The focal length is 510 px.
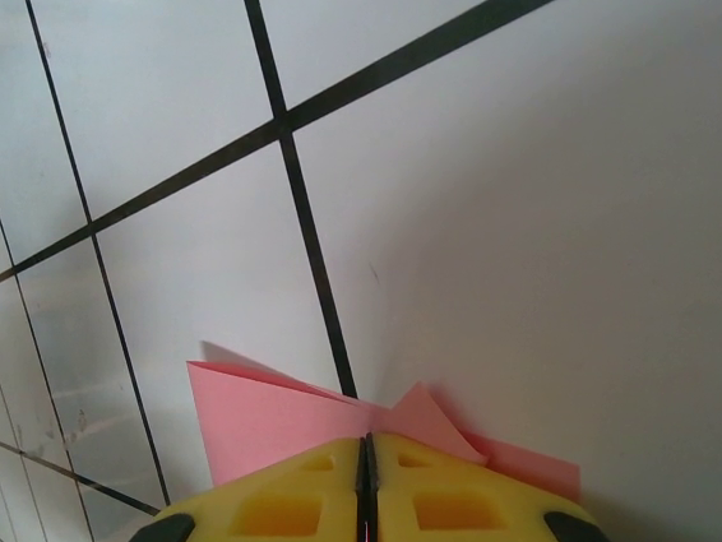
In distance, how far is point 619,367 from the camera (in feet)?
0.206

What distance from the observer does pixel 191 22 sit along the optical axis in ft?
0.342

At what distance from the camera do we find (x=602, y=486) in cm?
6.7

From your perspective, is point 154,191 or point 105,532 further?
point 105,532

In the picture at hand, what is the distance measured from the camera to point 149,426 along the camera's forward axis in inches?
6.40

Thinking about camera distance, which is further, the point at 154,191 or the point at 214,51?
the point at 154,191

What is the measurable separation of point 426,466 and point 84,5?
14.2 cm

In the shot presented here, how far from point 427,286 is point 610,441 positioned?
33 millimetres

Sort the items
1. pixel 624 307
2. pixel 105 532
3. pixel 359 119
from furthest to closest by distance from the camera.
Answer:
pixel 105 532 > pixel 359 119 > pixel 624 307

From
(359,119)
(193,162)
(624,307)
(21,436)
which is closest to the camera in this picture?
(624,307)

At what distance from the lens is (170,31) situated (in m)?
0.110

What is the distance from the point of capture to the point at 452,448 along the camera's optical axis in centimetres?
8.1

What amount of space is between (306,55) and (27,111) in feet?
0.466

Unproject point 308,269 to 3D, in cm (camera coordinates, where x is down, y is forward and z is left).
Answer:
(0.0, 9.6, 1.0)

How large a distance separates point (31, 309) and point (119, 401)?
0.084 m

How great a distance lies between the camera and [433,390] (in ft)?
0.272

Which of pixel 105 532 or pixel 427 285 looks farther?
pixel 105 532

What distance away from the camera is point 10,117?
0.619 feet

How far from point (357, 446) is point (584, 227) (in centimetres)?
4.9

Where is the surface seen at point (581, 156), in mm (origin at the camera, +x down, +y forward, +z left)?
(-14, 61, -26)

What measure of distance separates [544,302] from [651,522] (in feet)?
0.101

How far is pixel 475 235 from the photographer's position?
0.236 feet

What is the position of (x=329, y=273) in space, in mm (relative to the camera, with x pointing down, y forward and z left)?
(0, 93, 6)
